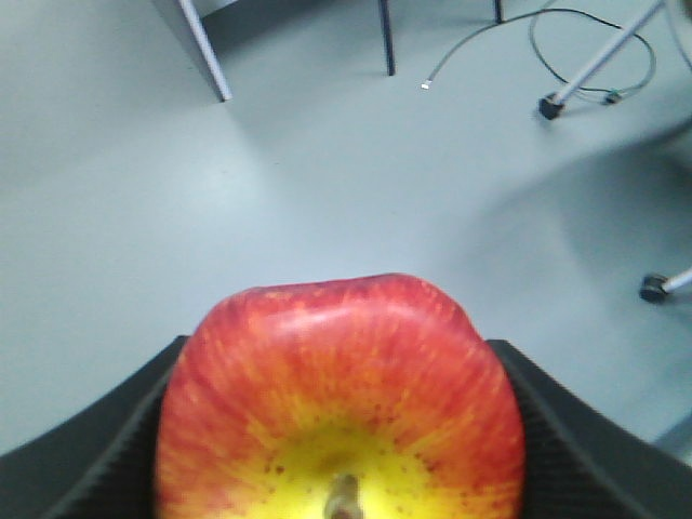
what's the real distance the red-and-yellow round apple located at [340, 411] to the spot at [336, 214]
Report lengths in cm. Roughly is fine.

It's about 120 centimetres.

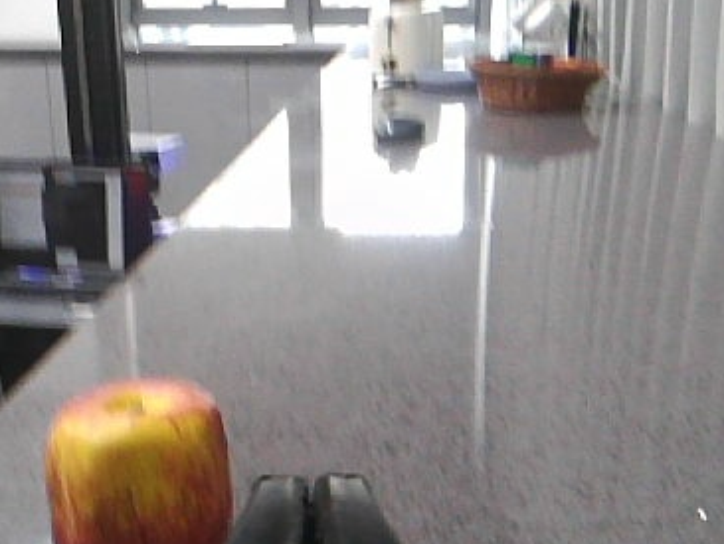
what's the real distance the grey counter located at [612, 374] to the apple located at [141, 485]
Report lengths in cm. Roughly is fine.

It's about 32 centimetres.

